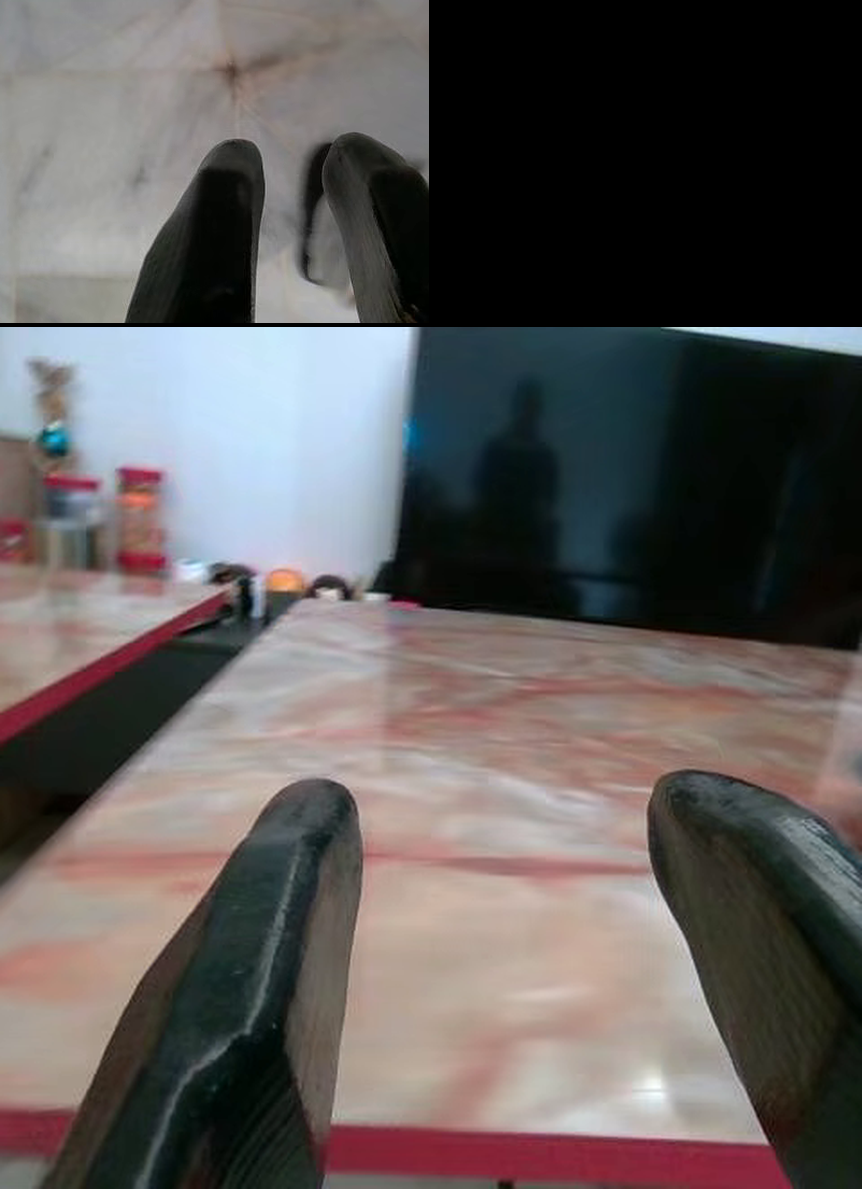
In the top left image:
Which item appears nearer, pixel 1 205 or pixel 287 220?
pixel 287 220

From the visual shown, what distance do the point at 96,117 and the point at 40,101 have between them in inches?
3.90

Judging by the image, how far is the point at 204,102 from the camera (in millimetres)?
681

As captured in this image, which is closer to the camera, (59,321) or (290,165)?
(290,165)

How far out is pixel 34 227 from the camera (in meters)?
0.756

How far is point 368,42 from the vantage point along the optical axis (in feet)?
2.033

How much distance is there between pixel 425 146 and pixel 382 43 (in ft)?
0.544

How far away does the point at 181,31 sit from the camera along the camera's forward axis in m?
0.681

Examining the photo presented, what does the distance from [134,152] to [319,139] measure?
28.8 centimetres

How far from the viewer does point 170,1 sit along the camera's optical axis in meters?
0.681

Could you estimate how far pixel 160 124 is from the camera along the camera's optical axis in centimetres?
69.8

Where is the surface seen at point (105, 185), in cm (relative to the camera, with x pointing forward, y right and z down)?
(72.4, -17.0, 3.7)

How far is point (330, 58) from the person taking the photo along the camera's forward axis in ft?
2.077

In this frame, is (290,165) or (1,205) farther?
(1,205)

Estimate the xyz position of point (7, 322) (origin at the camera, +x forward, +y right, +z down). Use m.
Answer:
(0.778, -0.333, 0.259)

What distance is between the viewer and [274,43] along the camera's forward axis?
2.133 feet

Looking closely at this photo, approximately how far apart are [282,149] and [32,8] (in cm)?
46.9

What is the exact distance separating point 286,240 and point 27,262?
1.389 feet

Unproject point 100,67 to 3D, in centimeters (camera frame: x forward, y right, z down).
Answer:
(71.2, -18.1, -15.1)

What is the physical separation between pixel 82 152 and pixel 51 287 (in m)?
0.225

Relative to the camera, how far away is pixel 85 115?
28.46 inches
